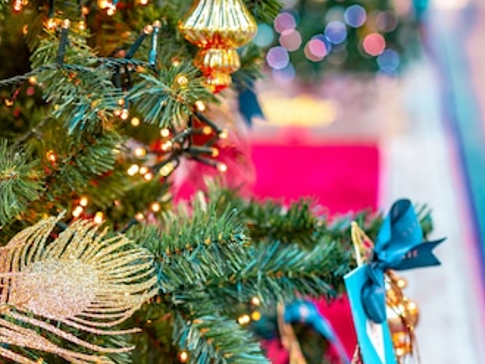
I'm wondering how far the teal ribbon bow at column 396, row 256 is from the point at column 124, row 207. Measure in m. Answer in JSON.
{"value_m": 0.189}

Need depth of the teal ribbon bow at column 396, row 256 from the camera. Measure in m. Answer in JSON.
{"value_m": 0.903}

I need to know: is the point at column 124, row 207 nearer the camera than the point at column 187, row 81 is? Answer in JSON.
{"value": false}

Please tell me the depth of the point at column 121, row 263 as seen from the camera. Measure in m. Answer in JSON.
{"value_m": 0.790}

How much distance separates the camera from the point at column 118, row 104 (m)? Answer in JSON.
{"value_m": 0.825}

